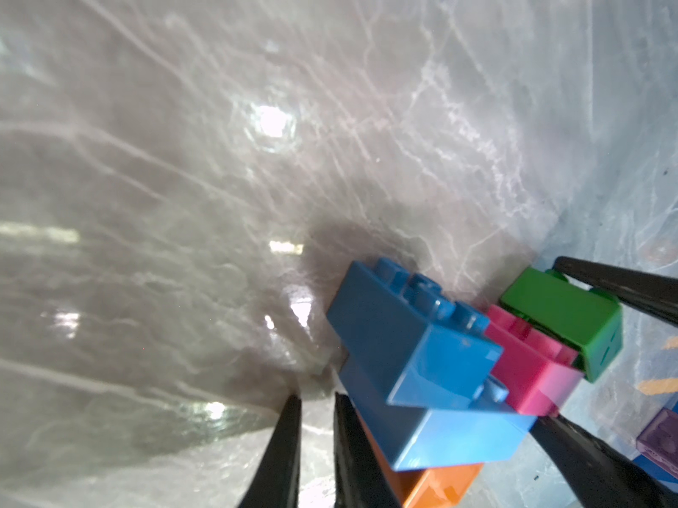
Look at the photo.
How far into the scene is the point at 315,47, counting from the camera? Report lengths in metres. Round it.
0.06 metres.

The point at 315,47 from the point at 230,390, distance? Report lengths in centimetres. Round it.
9 centimetres.

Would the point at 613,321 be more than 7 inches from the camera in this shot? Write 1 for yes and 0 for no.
0

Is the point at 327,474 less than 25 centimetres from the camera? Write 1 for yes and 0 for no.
1

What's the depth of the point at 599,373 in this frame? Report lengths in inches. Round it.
5 inches.

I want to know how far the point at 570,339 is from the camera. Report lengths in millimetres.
107 millimetres.

